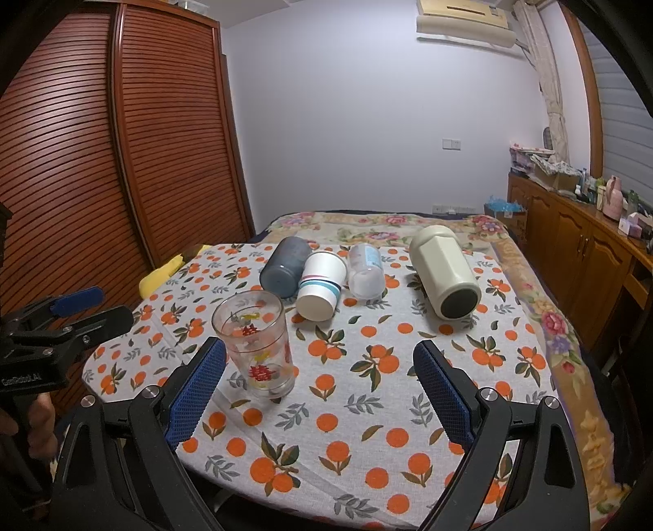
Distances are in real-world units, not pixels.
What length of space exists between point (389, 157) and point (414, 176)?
286mm

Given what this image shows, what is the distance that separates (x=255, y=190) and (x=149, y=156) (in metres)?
1.746

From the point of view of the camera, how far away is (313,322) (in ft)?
1.137

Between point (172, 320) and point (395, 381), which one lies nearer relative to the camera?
point (395, 381)

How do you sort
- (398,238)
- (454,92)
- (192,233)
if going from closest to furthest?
(192,233) < (398,238) < (454,92)

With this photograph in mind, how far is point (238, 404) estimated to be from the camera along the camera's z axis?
23.5cm

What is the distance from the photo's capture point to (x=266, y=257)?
0.538 metres

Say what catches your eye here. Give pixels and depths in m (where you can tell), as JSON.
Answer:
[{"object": "clear plastic cup", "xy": [365, 270]}, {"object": "cream mug", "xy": [447, 270], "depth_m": 0.298}, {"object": "louvred wooden wardrobe", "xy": [123, 163], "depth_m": 0.634}, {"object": "blue-grey cup", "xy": [284, 266], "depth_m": 0.378}]

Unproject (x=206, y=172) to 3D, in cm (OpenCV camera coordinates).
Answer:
(-57.3, -49.8, 110.7)

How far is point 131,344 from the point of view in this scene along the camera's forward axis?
1.043 feet

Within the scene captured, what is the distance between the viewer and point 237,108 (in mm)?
1993

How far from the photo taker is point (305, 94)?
1.825 m

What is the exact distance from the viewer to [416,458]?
0.545ft

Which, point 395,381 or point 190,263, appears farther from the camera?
point 190,263

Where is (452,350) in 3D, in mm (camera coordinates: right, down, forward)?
(163, 98, 268)

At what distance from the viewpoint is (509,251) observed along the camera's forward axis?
92.5 cm

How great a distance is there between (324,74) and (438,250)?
2.156 meters

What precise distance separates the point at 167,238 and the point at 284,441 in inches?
38.05
